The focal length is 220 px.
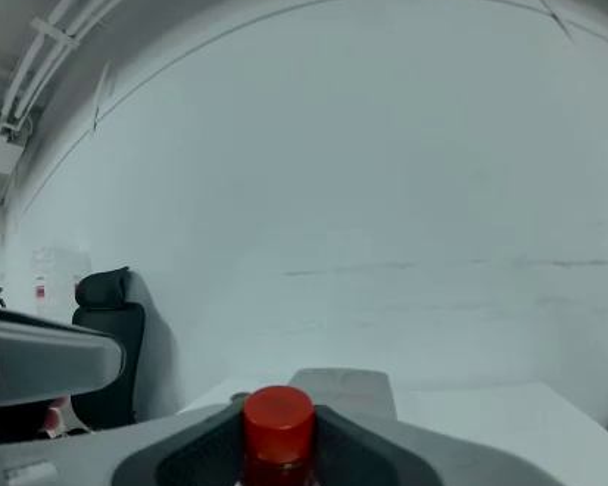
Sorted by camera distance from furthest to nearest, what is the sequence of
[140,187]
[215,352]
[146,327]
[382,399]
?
[140,187], [146,327], [215,352], [382,399]

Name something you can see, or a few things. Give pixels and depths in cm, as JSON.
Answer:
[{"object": "red cap", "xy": [280, 430], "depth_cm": 7.5}]

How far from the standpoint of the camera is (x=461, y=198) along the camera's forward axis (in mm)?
520

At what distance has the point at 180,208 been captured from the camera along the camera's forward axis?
732 mm

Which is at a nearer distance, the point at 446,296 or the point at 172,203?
the point at 446,296

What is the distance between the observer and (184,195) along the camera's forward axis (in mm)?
734

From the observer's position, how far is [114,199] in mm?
866

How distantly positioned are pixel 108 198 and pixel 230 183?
2.470 feet

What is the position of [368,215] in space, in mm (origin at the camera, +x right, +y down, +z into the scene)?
(164, -72, 571)

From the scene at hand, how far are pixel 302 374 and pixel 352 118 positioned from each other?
26.87 inches

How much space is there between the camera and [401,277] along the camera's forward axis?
1.733ft

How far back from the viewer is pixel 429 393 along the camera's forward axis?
428mm

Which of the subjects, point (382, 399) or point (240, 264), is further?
point (240, 264)

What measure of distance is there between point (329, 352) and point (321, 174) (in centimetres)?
48.2

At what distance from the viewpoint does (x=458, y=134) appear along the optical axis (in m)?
0.542

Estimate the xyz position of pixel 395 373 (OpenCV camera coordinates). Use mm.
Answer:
(243, 322, 489)

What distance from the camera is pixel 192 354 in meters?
0.640

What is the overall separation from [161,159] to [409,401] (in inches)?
45.35
